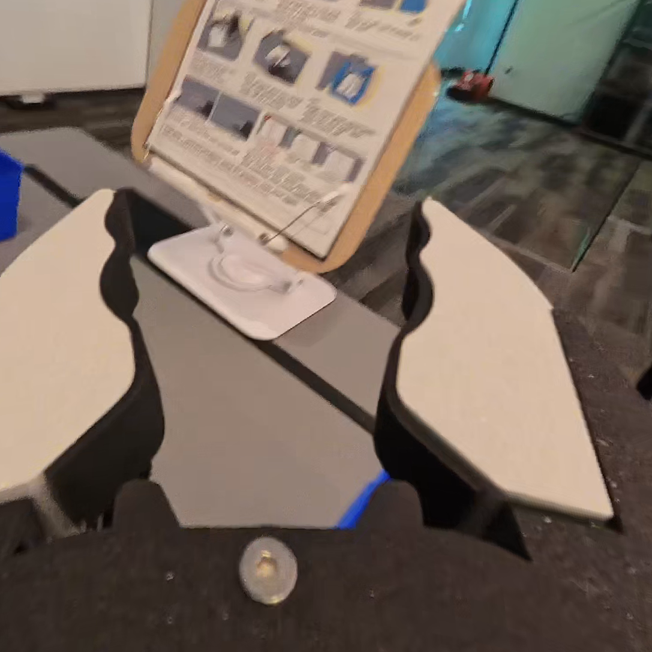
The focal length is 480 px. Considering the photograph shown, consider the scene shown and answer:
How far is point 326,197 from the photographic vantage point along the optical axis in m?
0.435

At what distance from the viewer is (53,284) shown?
0.085 meters

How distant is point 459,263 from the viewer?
102mm

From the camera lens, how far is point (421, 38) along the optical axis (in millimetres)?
393

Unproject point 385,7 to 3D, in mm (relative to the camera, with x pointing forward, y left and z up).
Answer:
(406, -56, 295)

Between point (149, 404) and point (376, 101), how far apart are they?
16.21 inches

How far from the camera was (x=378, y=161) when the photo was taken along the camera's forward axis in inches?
16.72

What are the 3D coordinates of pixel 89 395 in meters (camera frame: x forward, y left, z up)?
(0.070, 0.035, -0.009)

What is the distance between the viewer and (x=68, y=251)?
92 millimetres

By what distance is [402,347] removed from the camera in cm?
8.3

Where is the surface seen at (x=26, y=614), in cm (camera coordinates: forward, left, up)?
(4.8, 2.8, -2.6)

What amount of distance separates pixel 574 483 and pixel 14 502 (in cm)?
6.9

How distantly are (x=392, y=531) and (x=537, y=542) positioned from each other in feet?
0.057

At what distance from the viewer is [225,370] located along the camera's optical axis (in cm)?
51.2

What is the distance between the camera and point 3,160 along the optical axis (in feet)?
1.709

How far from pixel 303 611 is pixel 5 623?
0.028m

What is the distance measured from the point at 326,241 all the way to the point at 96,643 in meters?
0.418
